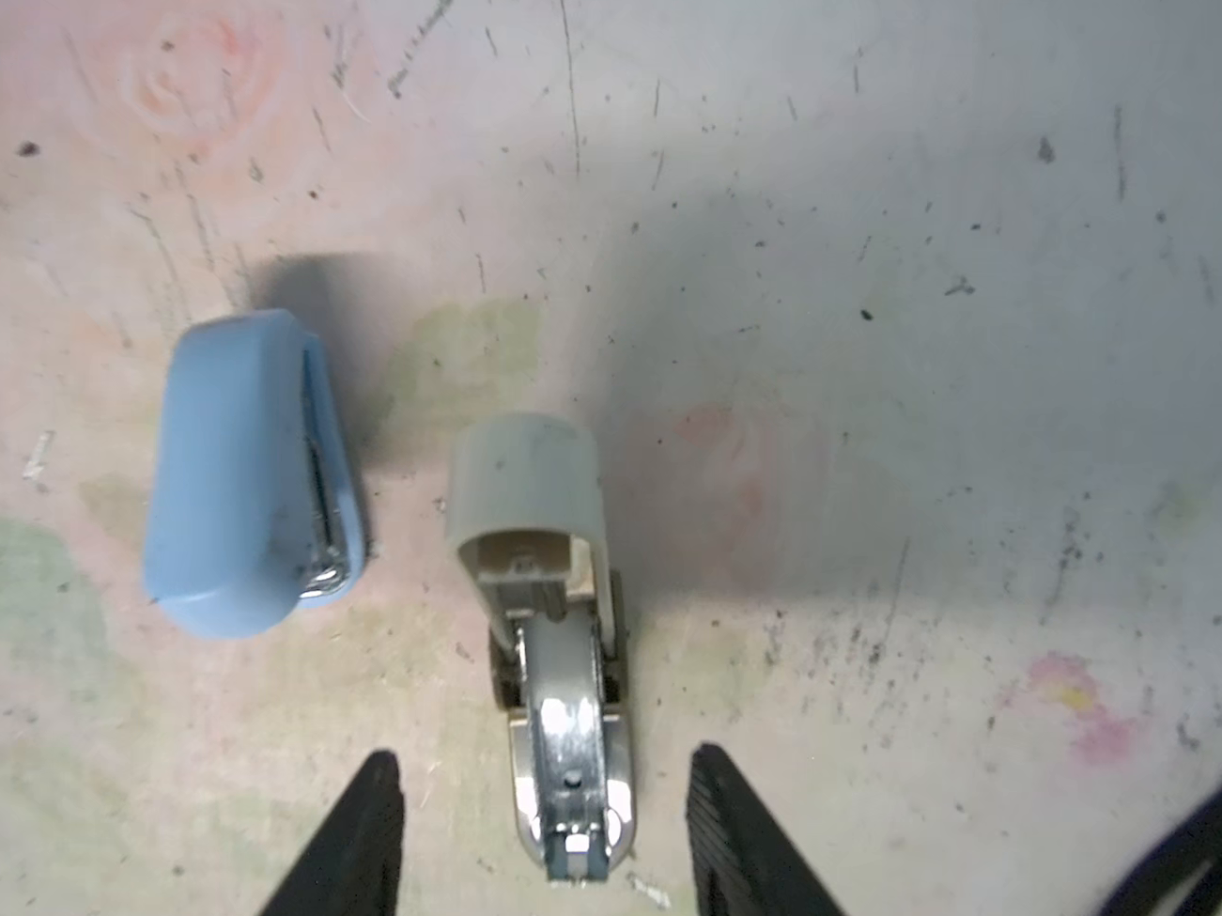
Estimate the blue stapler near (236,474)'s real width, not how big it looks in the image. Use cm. 3.9
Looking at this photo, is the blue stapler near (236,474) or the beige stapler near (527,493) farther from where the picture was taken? blue stapler
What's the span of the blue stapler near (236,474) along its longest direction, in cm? 5.7
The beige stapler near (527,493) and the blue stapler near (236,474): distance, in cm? 6.6
